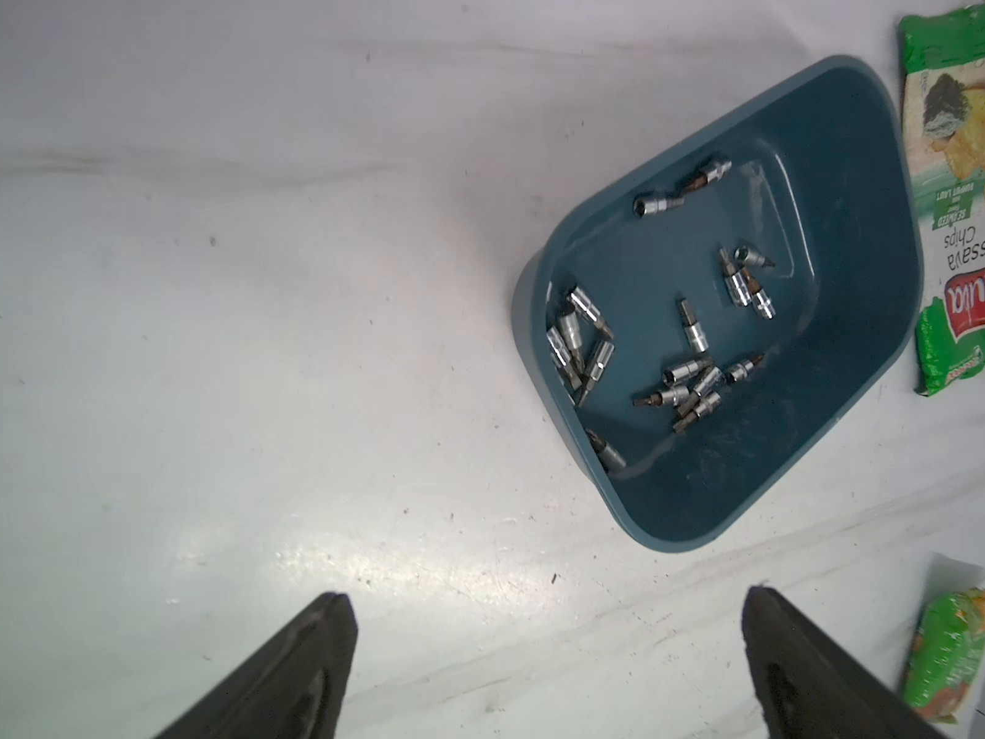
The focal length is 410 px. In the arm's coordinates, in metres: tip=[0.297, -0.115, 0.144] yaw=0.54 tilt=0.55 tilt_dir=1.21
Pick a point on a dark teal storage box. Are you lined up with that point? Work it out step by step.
Dark teal storage box: at (812, 196)
Going straight down, the gripper lands at: (414, 440)
Gap right in the picture ≈ 0.259 m
Gap up in the picture ≈ 0.130 m
Picture right, in the arm's axes = (cos(yaw), sin(yaw)) = (cos(0.54), sin(0.54)) = (0.858, 0.514)
Picture up, in the arm's axes = (-sin(yaw), cos(yaw)) = (-0.514, 0.858)
Move = gap right * picture right + gap up * picture up = 0.259 * (0.858, 0.514) + 0.130 * (-0.514, 0.858) = (0.155, 0.245) m
New position = tip + move = (0.297, -0.115) + (0.155, 0.245) = (0.452, 0.130) m
Length of the move = sqrt(0.155^2 + 0.245^2) = 0.290 m
Lined up (within 0.02 m)? 0.290 >= 0.02, so no
